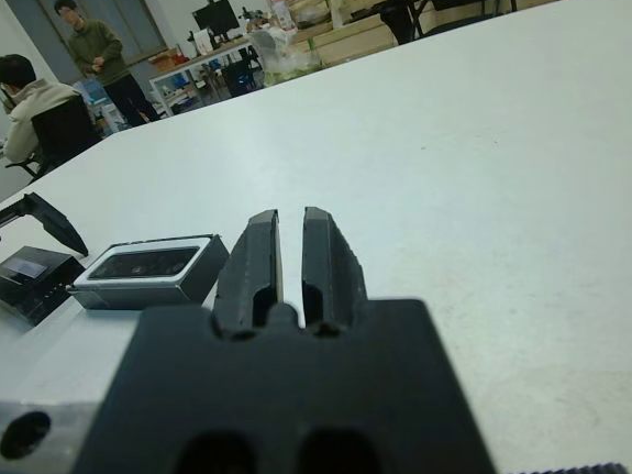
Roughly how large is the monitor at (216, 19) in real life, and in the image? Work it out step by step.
True size ≈ 39.2 cm
Edges: (200, 27), (233, 11)
Apparent size = √((233 - 200)² + (27 - 11)²) = 37 px
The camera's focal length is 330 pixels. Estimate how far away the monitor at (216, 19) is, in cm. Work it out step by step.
Depth = focal length · true size / apparent size = 330 · 39.2 / 37 = 349.6 cm
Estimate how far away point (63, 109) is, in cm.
172.3
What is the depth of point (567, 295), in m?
0.128
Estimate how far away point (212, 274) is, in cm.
20.9
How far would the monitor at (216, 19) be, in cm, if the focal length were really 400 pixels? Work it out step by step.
Depth = focal length · true size / apparent size = 400 · 39.2 / 37 = 423.8 cm
